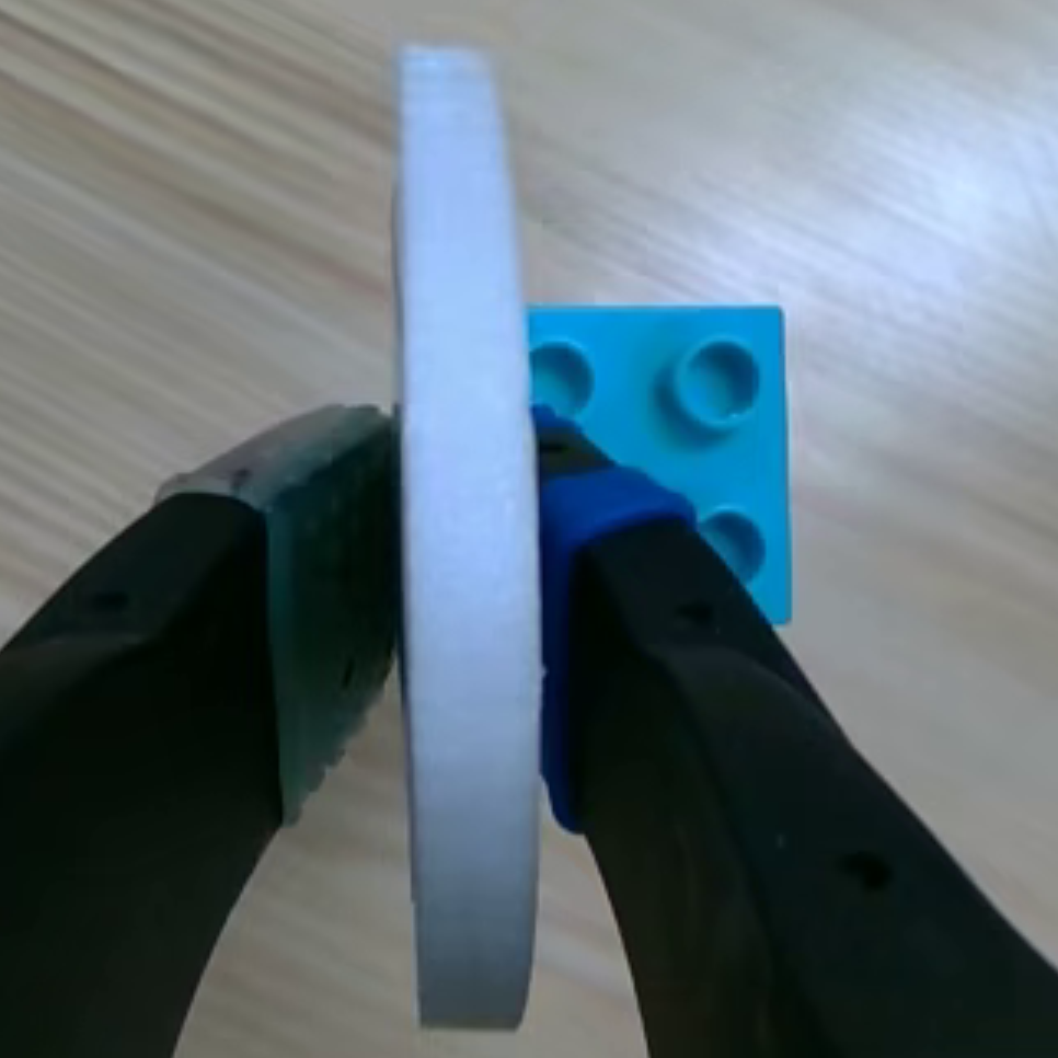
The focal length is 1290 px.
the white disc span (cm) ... 7
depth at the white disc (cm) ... 8
